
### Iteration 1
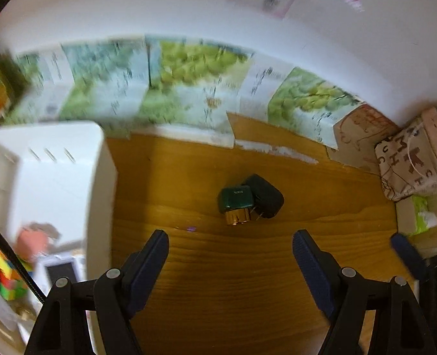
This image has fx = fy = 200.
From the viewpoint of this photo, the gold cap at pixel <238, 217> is 22.6 centimeters away.
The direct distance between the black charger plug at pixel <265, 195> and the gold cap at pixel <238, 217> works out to 4.9 centimeters.
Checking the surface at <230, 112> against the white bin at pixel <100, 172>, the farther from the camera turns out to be the surface at <230, 112>.
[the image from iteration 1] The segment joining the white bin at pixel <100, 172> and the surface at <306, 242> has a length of 17.9 centimeters.

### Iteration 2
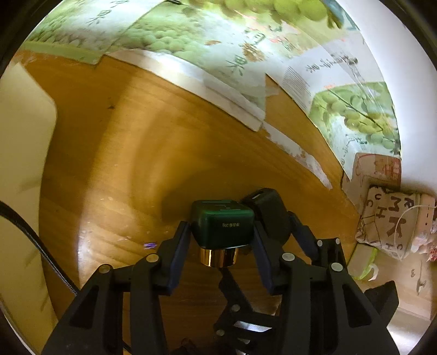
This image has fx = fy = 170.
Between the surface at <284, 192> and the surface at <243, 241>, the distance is 8.6 centimeters.
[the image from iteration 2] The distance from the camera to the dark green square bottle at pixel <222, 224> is 9.7 centimeters.
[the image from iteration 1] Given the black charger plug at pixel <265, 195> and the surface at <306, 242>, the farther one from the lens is the black charger plug at pixel <265, 195>.
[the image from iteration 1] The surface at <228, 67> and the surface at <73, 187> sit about 28.0 centimeters from each other.
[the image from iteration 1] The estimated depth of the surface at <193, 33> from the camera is 20.6 centimeters.
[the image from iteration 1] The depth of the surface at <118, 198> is 23.0 centimeters.
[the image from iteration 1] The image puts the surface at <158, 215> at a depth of 23.5 centimeters.
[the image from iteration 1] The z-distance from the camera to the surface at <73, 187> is 21.7 centimeters.
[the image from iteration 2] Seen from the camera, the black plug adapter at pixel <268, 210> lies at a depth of 13.0 centimeters.
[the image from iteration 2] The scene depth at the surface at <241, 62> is 12.8 centimeters.
